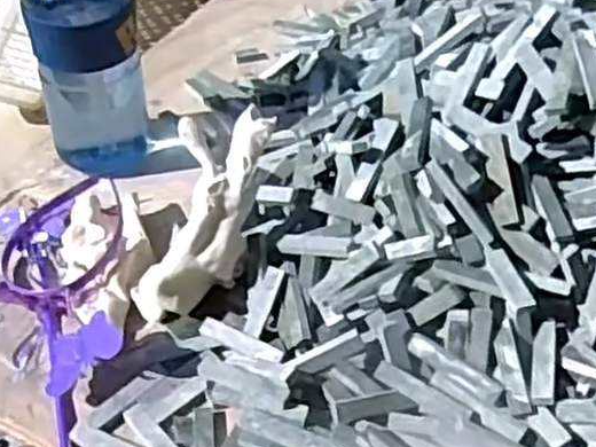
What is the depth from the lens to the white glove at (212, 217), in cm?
61.5
